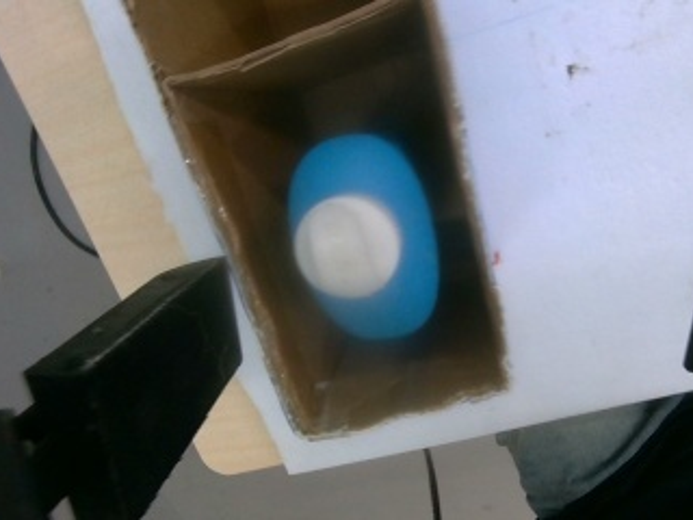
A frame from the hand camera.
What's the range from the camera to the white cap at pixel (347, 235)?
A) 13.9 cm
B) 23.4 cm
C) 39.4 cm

A

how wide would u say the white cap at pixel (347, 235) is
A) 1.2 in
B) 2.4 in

A

